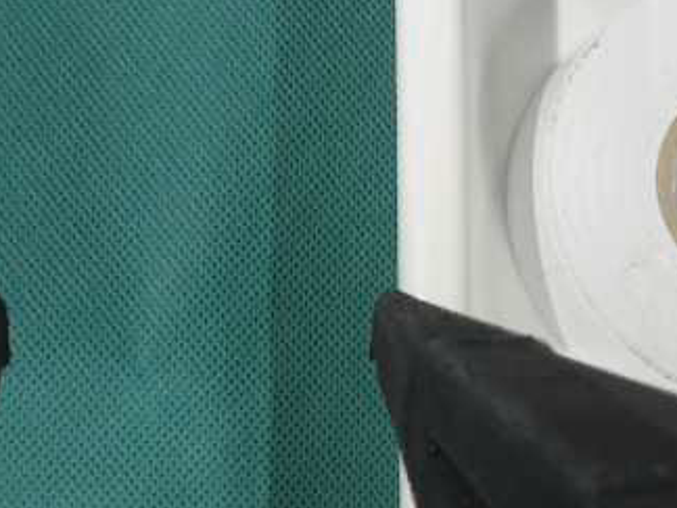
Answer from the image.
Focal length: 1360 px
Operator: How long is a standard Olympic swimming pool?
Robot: 50 metres
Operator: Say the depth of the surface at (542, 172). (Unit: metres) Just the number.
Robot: 0.231
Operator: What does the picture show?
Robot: A close view from above of a teal textured fabric beside a white tray or box holding a white roll, with dark gripper parts at the edges.
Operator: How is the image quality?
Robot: Evenly lit, slightly soft and low resolution.
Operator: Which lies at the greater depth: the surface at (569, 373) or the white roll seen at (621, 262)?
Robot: white roll seen at (621, 262)
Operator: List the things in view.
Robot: A teal textured fabric, a white tray or box, a white roll with a tan core, and black gripper parts.
